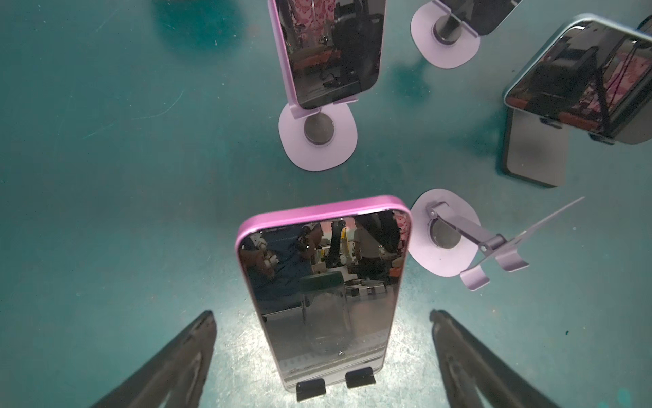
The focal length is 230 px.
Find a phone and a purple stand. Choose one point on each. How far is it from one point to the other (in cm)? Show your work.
Phone: pixel (324, 296), depth ≈ 10.8 cm
Purple stand: pixel (445, 55), depth ≈ 27.3 cm
Offset in the image plane ≈ 24.9 cm
Depth offset = 27.3 − 10.8 = 16.5 cm
Total distance = √(offset in the image plane² + depth offset²) = √(24.9² + 16.5²) = 29.9 cm
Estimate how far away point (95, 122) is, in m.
0.234
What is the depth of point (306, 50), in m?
0.151
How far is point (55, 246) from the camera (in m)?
0.216
